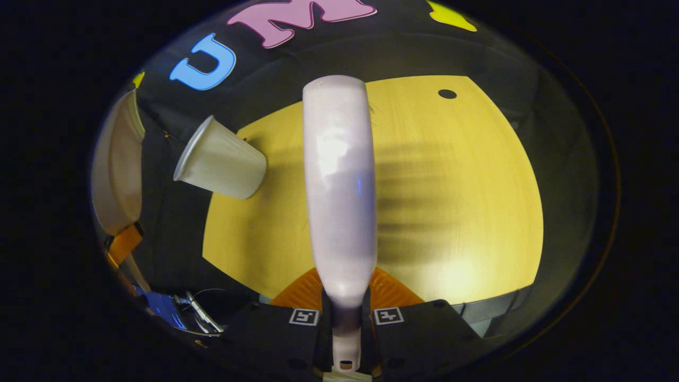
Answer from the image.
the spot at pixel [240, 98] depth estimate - 54.9 centimetres
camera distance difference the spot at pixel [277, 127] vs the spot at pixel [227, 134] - 20.5 centimetres
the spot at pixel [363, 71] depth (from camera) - 43.9 centimetres
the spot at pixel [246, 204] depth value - 47.5 centimetres
